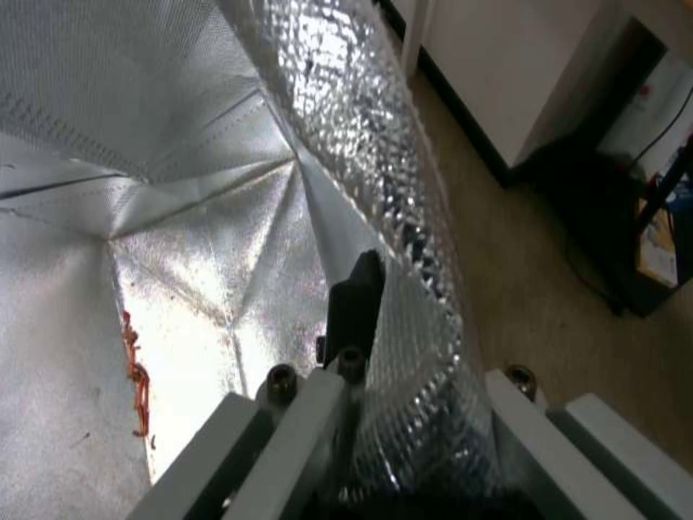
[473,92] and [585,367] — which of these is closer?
[585,367]

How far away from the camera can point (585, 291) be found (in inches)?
35.35

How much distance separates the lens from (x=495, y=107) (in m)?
0.952

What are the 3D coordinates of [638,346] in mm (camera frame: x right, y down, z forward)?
(719, 157, 855)

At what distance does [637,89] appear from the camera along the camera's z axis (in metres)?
0.764

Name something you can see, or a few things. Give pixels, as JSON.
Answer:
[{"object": "foil wall", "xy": [180, 181]}]

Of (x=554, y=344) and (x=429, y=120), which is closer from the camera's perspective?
(x=554, y=344)

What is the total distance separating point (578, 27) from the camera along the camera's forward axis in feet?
2.328

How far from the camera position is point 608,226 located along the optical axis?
2.943 ft

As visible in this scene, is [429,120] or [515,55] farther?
[429,120]

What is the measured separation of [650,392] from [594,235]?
0.299 meters

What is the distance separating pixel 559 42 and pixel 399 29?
588mm

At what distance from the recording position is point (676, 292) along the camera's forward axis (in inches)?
36.67

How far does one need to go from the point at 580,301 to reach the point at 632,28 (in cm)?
48.1

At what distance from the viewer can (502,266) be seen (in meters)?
0.900

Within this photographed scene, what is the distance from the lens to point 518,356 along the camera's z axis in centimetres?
80.1

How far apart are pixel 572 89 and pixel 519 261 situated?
13.17 inches

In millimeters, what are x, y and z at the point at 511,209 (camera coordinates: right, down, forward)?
(459, -110, 974)
